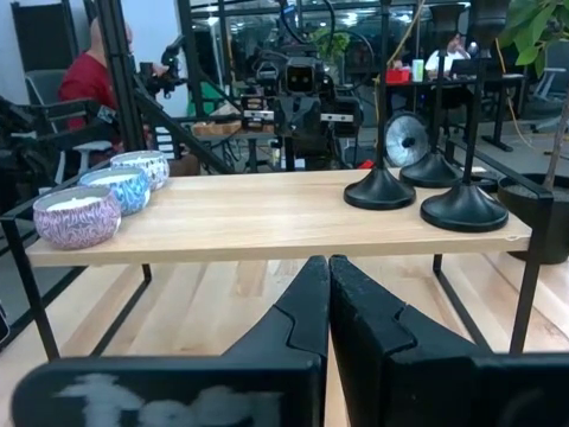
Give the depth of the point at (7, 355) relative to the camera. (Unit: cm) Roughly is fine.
41 centimeters.
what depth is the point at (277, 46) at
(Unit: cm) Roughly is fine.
63 centimeters.
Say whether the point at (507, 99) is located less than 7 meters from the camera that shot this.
Yes.
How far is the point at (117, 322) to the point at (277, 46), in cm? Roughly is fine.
47 centimeters.
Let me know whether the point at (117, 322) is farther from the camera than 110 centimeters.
No.
